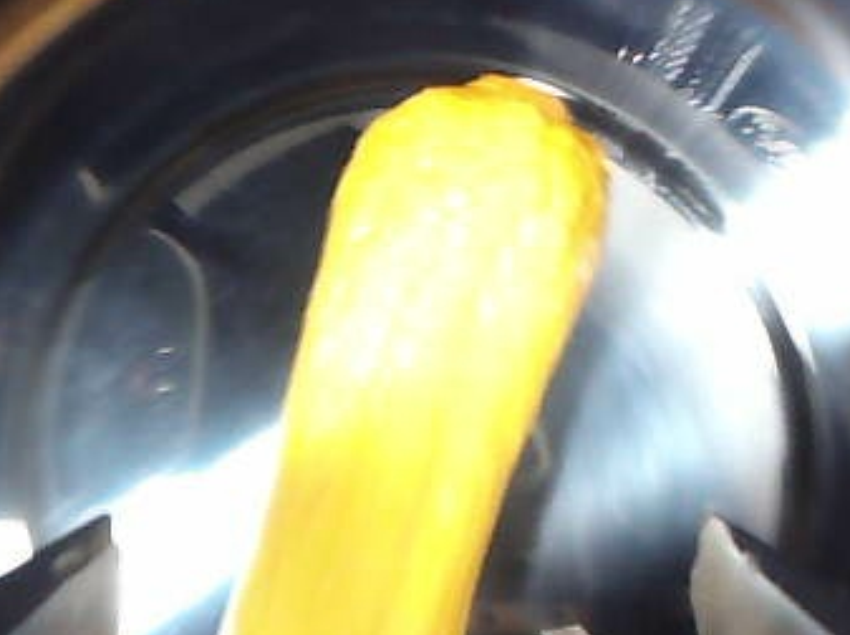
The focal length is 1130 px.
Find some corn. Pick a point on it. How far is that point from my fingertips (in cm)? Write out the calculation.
Where the fingertips would meet: pixel (410, 543), depth ~ 13.4 cm
Corn: pixel (467, 215), depth ~ 14.6 cm
Forward = object depth - fingertip depth = 14.6 - 13.4 = 1.2 cm
Right of the fingertips ~ 0.7 cm
Down from the fingertips ~ -4.0 cm
Total distance = sqrt(forward**2 + right**2 + down**2) = sqrt(1.2**2 + 0.7**2 + (-4.0)**2) = 4.2 cm
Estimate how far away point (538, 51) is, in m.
0.18
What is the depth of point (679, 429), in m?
0.20
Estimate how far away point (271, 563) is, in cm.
14.6
